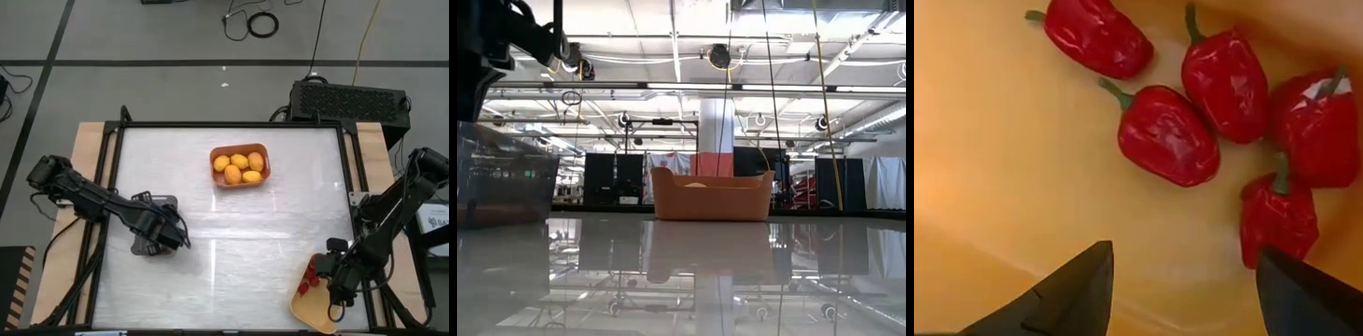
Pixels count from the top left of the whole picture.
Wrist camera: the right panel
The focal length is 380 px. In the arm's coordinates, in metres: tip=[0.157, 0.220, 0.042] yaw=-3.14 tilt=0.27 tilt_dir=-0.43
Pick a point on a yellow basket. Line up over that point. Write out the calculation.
Yellow basket: at (952, 155)
Spot straight below the gripper: (1205, 214)
Offset right in the image ≈ -0.108 m
Offset up in the image ≈ 0.019 m
Image right, in the arm's axes = (cos(yaw), sin(yaw)) = (cos(-3.14), sin(-3.14)) = (-1.000, -0.002)
Image up, in the arm's axes = (-sin(yaw), cos(yaw)) = (0.002, -1.000)
Move = offset right · image right + offset up · image up = -0.108 · (-1.000, -0.002) + 0.019 · (0.002, -1.000) = (0.108, -0.019) m
Goal = tip + move = (0.157, 0.220) + (0.108, -0.019) = (0.265, 0.201) m
Length of the move = √(0.108² + (-0.019)²) = 0.110 m
Lined up already (within 0.02 m)? 0.110 ≥ 0.02, so no
